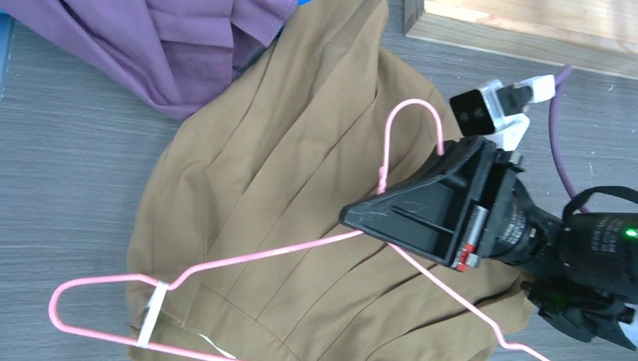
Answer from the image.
Operator: Camera-to-spot at [286, 173] range, in meters?
Robot: 0.361 m
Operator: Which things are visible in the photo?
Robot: The photo shows a pink hanger, brown fabric, purple fabric, a black robotic gripper, a purple cable and part of a wooden object on a grey surface.
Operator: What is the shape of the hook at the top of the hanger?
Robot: The hook is curved like an upside-down letter U.
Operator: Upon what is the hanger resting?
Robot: The hanger is resting upon a brown, pleated piece of fabric.
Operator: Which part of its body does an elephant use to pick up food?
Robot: An elephant uses its trunk to pick up food.
